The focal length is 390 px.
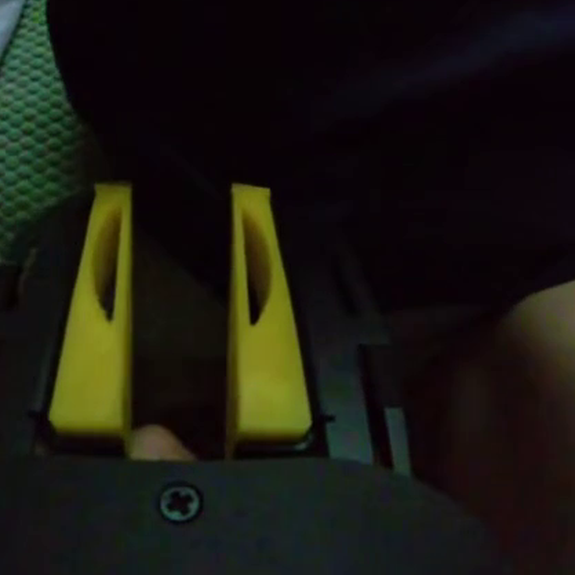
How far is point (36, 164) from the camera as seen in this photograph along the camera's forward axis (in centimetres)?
17.9

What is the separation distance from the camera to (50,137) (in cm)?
18.1

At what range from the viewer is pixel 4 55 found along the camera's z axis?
6.64 inches

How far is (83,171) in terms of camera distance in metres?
0.188
